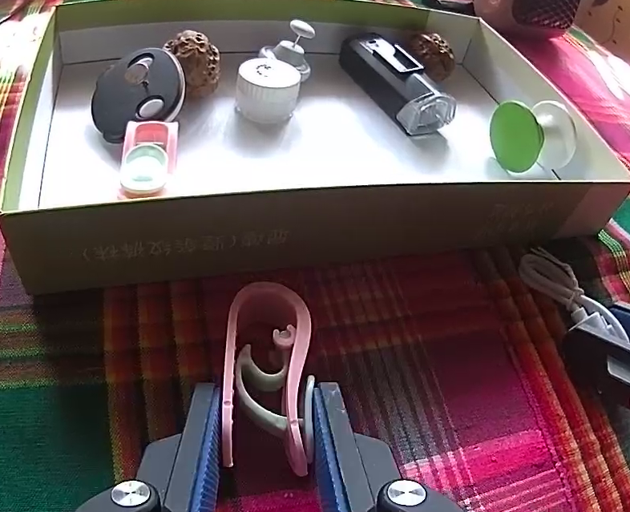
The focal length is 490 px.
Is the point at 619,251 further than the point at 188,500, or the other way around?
the point at 619,251

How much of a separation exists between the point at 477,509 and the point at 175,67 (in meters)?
0.188

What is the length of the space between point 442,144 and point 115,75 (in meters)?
0.149

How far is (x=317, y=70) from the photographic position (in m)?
0.244

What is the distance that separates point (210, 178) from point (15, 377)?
99mm

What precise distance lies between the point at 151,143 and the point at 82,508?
0.410ft

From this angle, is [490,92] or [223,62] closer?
[223,62]

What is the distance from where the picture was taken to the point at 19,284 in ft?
0.444

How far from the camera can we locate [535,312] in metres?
0.171

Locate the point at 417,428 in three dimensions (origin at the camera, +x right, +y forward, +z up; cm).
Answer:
(3.0, 13.3, -4.9)

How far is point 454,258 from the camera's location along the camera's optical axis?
0.586 feet

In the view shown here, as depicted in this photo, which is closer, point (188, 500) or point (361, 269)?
point (188, 500)

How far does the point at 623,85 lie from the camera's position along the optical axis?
1.233ft

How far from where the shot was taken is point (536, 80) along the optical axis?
0.765ft

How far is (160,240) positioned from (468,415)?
0.339ft

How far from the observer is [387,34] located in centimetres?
25.8

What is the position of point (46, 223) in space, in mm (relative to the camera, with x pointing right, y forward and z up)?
(-68, 112, 9)

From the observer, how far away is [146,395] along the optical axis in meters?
0.124

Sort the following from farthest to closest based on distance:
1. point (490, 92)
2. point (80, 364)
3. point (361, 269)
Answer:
1. point (490, 92)
2. point (361, 269)
3. point (80, 364)

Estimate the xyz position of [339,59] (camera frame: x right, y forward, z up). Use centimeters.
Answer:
(1.5, 24.9, 10.4)

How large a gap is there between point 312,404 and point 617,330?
115 millimetres

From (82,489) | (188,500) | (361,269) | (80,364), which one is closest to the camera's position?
(188,500)

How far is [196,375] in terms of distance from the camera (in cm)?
13.1
